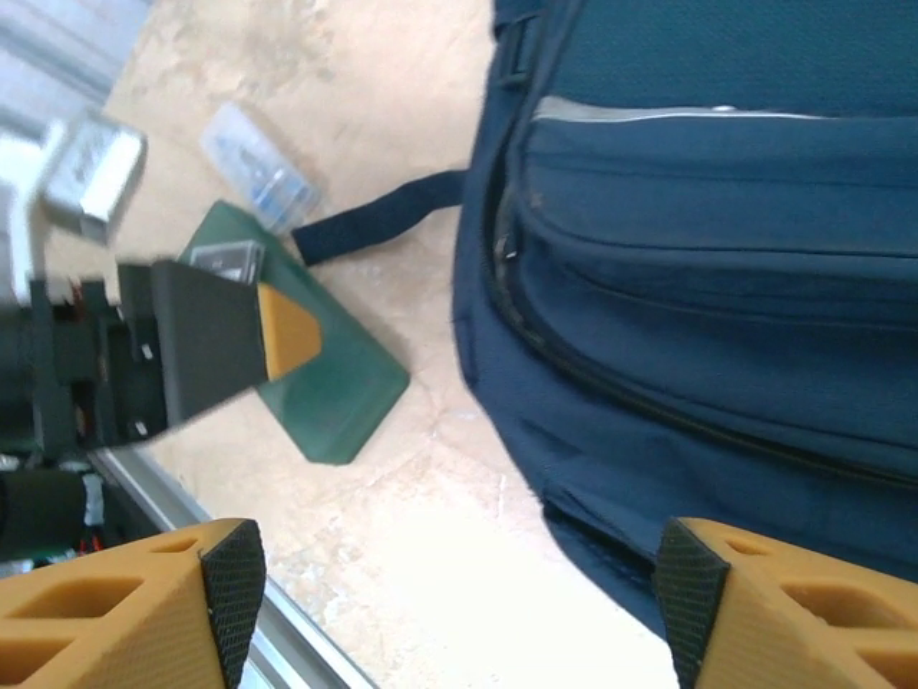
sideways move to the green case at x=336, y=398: 6.7 cm to the left
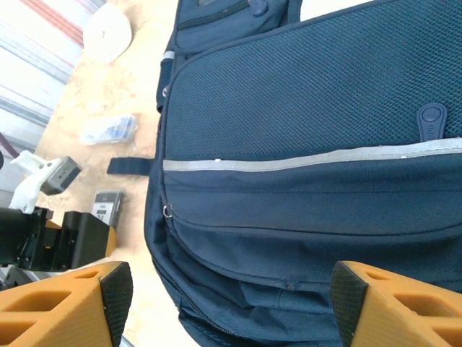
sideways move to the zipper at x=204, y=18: 2.9 cm to the left
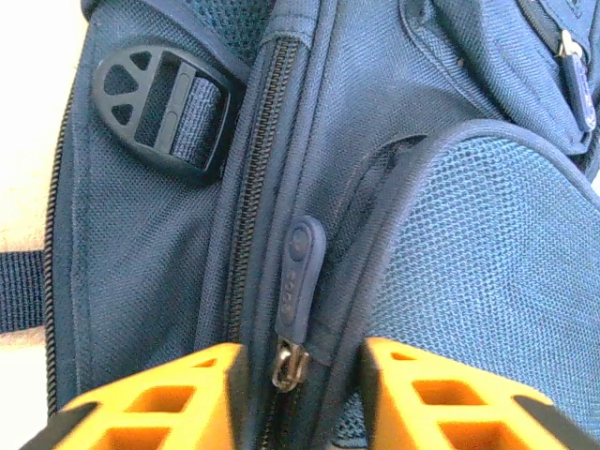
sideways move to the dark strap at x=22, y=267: 8.7 cm to the left
